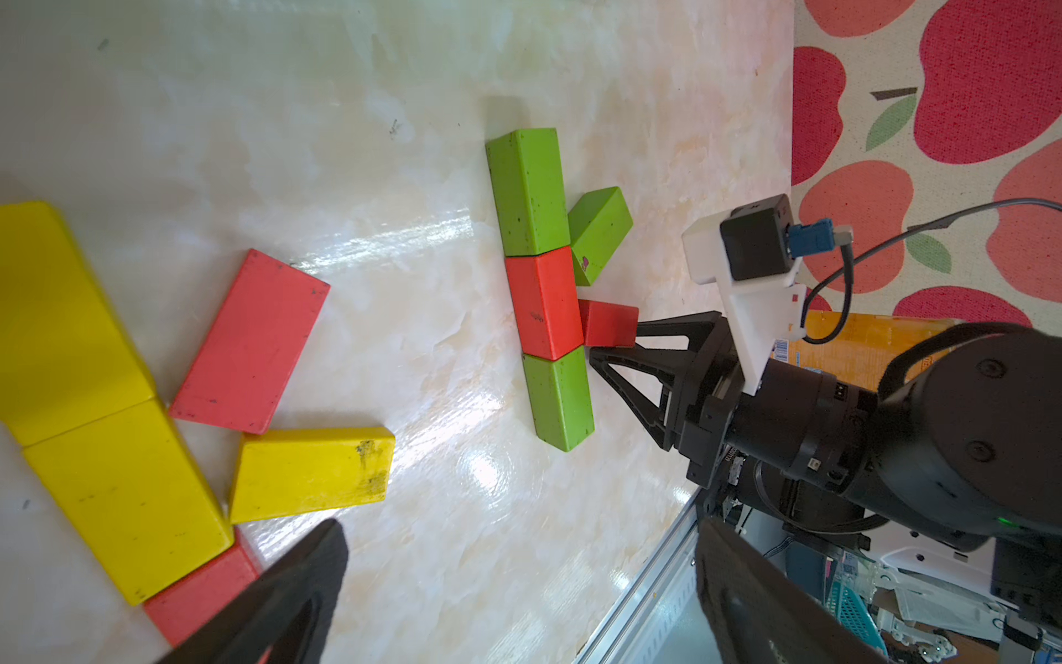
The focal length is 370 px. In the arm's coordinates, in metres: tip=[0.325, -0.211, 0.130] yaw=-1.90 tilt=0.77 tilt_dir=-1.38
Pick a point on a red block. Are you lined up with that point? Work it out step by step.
Red block: at (230, 393)
Going straight down, the gripper lands at: (371, 413)
Gap right in the image ≈ -0.055 m
Gap up in the image ≈ 0.024 m
Image right, in the arm's axes = (cos(yaw), sin(yaw)) = (cos(-1.90), sin(-1.90)) = (-0.323, -0.946)
Image up, in the arm's axes = (-sin(yaw), cos(yaw)) = (0.946, -0.323)
Move = gap right · image right + gap up · image up = -0.055 · (-0.323, -0.946) + 0.024 · (0.946, -0.323) = (0.040, 0.044) m
Target = tip + move = (0.325, -0.211) + (0.040, 0.044) = (0.365, -0.167) m
Length of the move = √(0.040² + 0.044²) = 0.059 m
Lined up (within 0.02 m)? 0.059 ≥ 0.02, so no
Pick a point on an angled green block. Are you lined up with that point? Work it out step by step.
Angled green block: at (599, 217)
Going straight down, the gripper lands at: (371, 413)
Gap right in the image ≈ 0.137 m
Gap up in the image ≈ 0.097 m
Image right, in the arm's axes = (cos(yaw), sin(yaw)) = (cos(-1.90), sin(-1.90)) = (-0.323, -0.946)
Image up, in the arm's axes = (-sin(yaw), cos(yaw)) = (0.946, -0.323)
Move = gap right · image right + gap up · image up = 0.137 · (-0.323, -0.946) + 0.097 · (0.946, -0.323) = (0.048, -0.161) m
Target = tip + move = (0.325, -0.211) + (0.048, -0.161) = (0.373, -0.372) m
Length of the move = √(0.048² + (-0.161)²) = 0.168 m
Lined up (within 0.02 m)? 0.168 ≥ 0.02, so no
